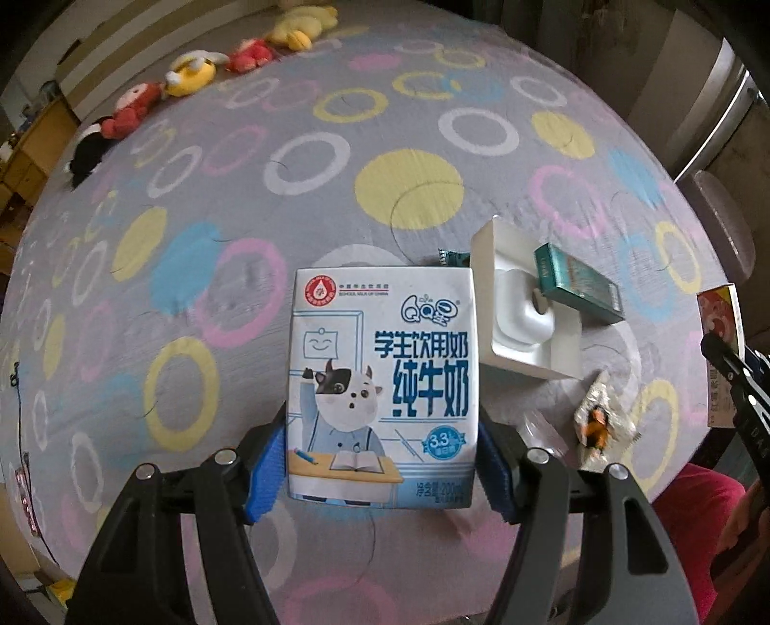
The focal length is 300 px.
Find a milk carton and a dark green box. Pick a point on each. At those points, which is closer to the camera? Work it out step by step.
Milk carton: pixel (383, 406), depth ≈ 9.0 cm
Dark green box: pixel (571, 283), depth ≈ 17.4 cm
Compare the depths: 9.0 < 17.4
Answer: milk carton
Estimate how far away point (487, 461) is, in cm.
8.2
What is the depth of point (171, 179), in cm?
31.7
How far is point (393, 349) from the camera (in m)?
0.09
